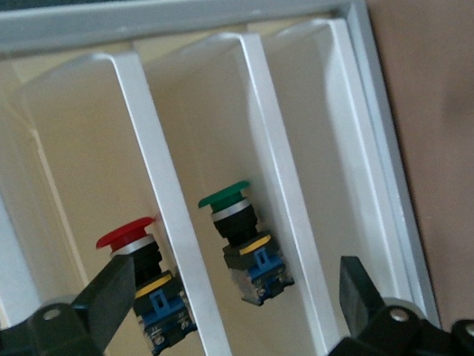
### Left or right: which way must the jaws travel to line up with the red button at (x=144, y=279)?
left

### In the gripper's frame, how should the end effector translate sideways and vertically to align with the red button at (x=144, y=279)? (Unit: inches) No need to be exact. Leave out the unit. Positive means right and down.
(-2, 1)

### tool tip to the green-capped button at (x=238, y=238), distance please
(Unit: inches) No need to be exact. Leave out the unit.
3

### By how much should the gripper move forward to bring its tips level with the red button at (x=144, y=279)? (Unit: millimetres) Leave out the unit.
51

